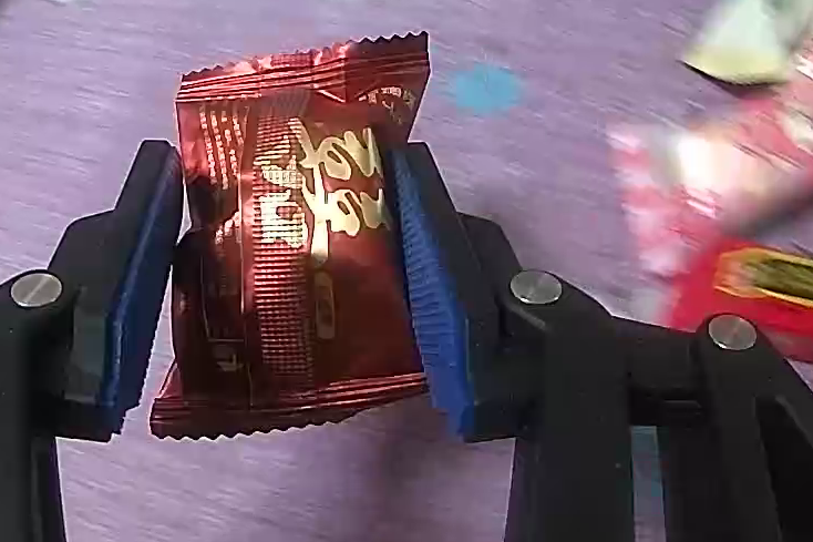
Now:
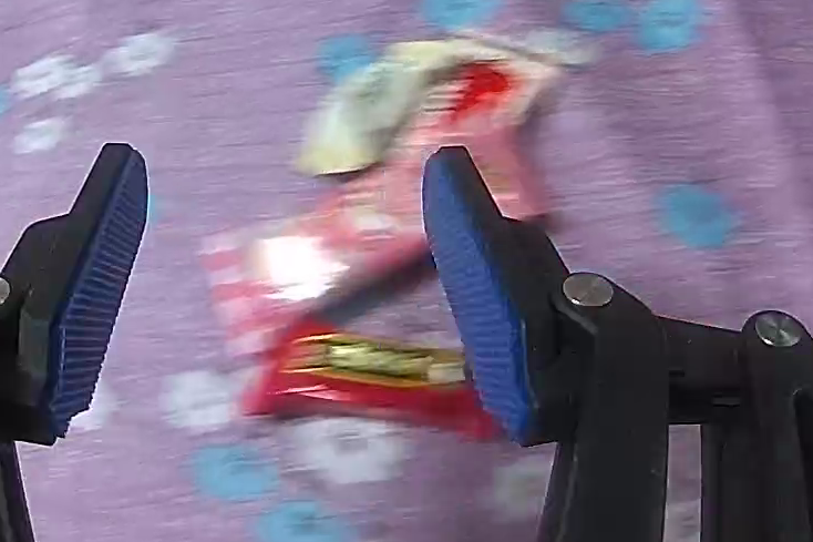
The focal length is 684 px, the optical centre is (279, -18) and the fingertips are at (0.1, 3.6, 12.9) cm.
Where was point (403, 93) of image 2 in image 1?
[806, 9]
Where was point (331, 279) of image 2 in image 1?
[763, 191]
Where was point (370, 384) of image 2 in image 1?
[806, 307]
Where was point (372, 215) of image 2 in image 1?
[807, 127]
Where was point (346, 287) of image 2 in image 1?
[775, 202]
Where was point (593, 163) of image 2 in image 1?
out of view
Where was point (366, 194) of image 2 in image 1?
[796, 102]
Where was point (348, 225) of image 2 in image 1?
[789, 133]
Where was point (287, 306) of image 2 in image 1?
[710, 217]
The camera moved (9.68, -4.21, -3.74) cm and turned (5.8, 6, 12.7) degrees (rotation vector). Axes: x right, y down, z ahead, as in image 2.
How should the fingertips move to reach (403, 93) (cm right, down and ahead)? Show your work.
In image 1: (806, 9)
Lens distortion: too large to triangulate
Depth by eye ≈ 20.8 cm
Right of the camera = (x − centre x) × depth / focal length = (403 − 279) × 20.8 / 684 = 3.8 cm
Down from the camera = (y − centre y) × depth / focal length = (93 − (-18)) × 20.8 / 684 = 3.4 cm
From the fingertips = (right, down, depth) − fingertips = (3.8, 3.4, 20.8) − (0.1, 3.6, 12.9) = (3.7, -0.2, 7.9) cm
Between the fingers? no
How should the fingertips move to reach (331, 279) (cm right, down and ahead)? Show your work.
In image 1: (763, 191)
Lens distortion: too large to triangulate
Depth by eye ≈ 17.1 cm
Right of the camera ≈ 1.4 cm
Down from the camera ≈ 8.0 cm
From the fingertips = (right, down, depth) − fingertips = (1.4, 8.0, 17.1) − (0.1, 3.6, 12.9) = (1.3, 4.4, 4.2) cm
Between the fingers? no
